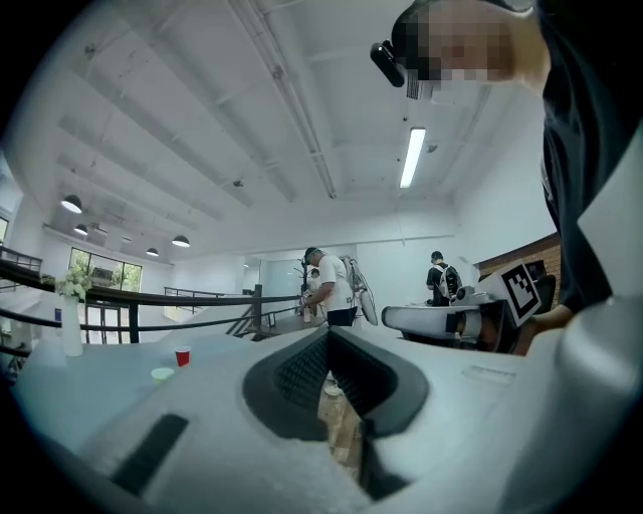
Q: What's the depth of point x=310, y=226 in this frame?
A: about 380.7 centimetres
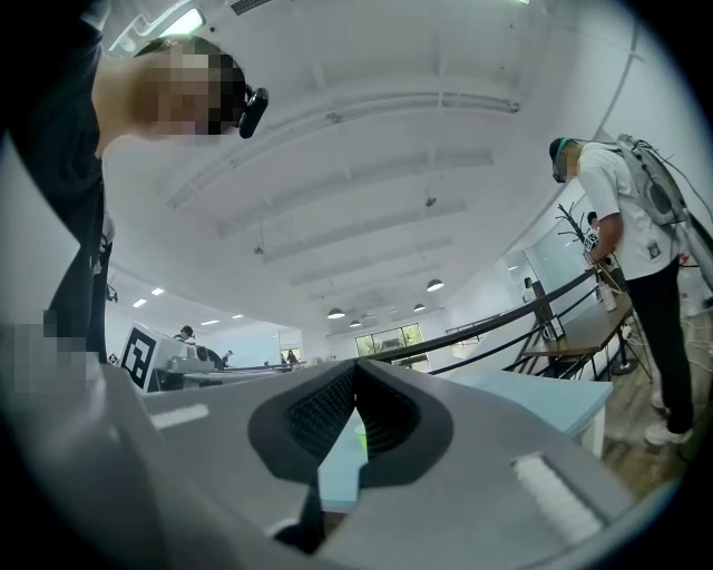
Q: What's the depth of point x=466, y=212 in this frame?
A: about 390.1 centimetres
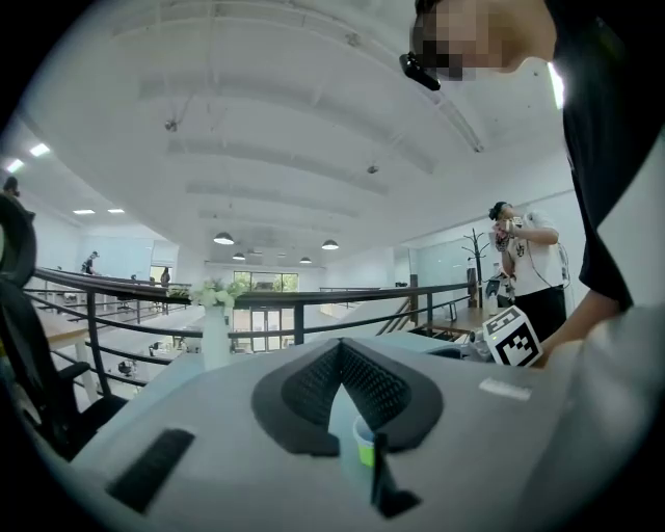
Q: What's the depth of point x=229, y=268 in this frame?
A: about 571.8 centimetres
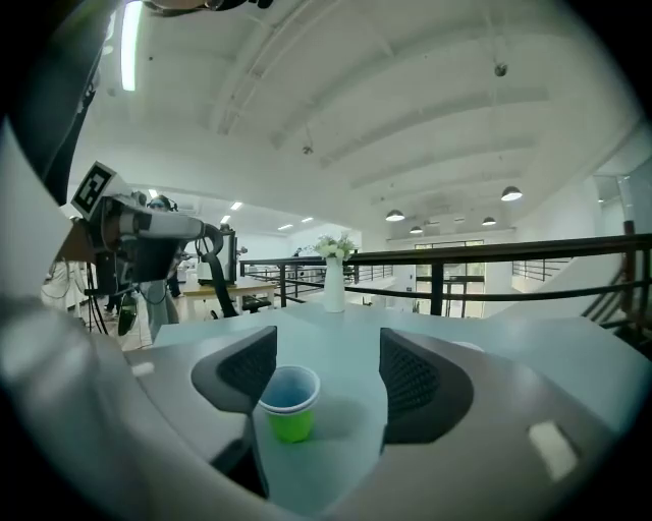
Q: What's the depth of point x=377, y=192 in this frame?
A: about 526.0 centimetres
